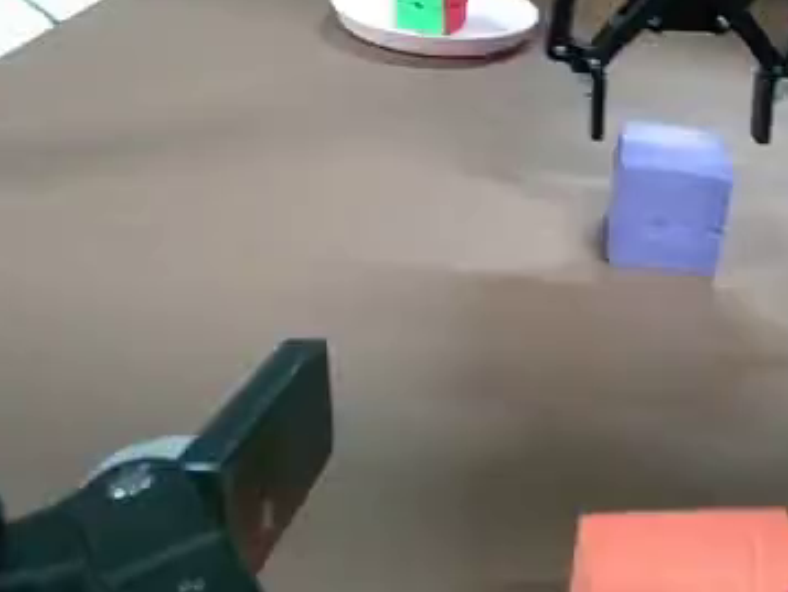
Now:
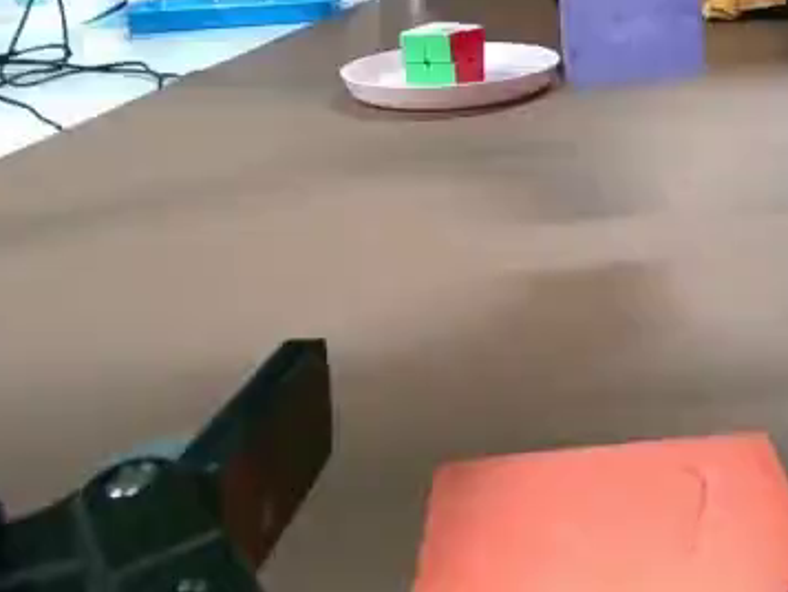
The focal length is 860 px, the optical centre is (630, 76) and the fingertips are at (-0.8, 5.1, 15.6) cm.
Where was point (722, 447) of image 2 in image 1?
[754, 526]
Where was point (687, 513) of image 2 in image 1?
[723, 576]
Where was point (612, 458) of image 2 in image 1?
[654, 524]
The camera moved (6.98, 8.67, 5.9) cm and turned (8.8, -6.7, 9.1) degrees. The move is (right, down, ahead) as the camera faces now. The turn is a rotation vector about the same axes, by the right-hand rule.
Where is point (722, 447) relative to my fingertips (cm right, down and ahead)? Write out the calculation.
In image 1: (754, 526)
Lens distortion: small
Without the rotation = (754, 526) rotated by (-8.8, 6.7, -9.1) degrees = (968, 690)
Shift in x = 968 − 722 = 246 px
Pixels from centre = 968 − 630 = 338 px
Depth = (focal length × move right − pixels from centre × move ahead) / shift = (860 × 6.98 − 338 × 5.9) / 246 = (6002.8 − 1994.2) / 246 = 4008.6 / 246 = 16.3 cm
Right of the camera = (x − centre x) × depth / focal length = (722 − 630) × 16.3 / 860 = 1.7 cm
Down from the camera = (y − centre y) × depth / focal length = (447 − 76) × 16.3 / 860 = 7.0 cm
Offset = (right, down, depth) − fingertips = (1.7, 7.0, 16.3) − (-0.8, 5.1, 15.6) = (2.5, 1.9, 0.7) cm
Between the fingers? no
